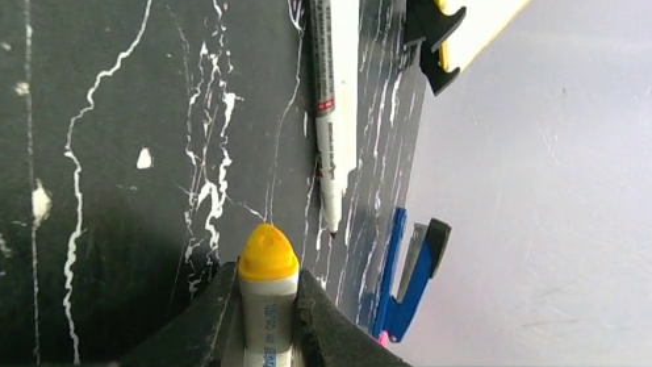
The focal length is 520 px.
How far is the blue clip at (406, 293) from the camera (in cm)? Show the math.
Physical size ~ 13.6 cm
Edges: (395, 342), (422, 225)
Size in the image = sqrt((422 - 395)**2 + (342 - 225)**2) = 120 px
Distance from the camera = focal length * physical size / size in the image = 520 * 13.6 / 120 = 58.9 cm
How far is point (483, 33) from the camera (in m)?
0.45
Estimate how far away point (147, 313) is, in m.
0.11
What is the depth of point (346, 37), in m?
0.18
